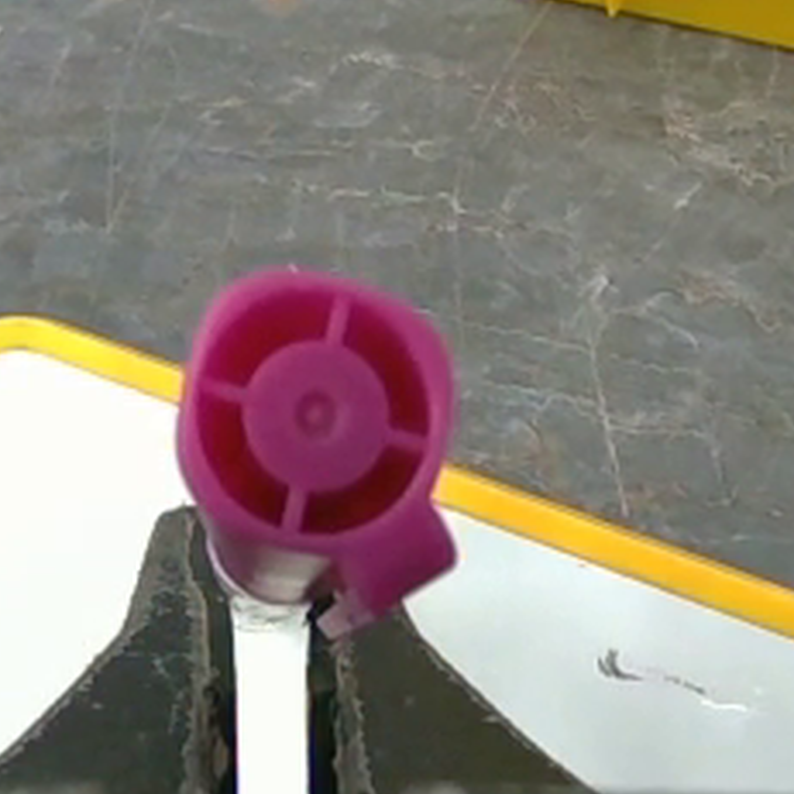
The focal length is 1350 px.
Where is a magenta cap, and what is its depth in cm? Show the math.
Pixel: (321, 379)
Endpoints: (180, 451), (445, 451)
Span in pixels = 445 - 180 = 265 px
Physical span ≈ 1.3 cm
Depth = focal length * physical span / span in pixels = 1350 * 1.3 / 265 = 6.6 cm
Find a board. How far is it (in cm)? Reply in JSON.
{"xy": [665, 671], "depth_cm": 19.7}
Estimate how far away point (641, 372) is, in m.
0.390
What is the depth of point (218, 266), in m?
0.459
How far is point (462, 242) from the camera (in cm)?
43.5
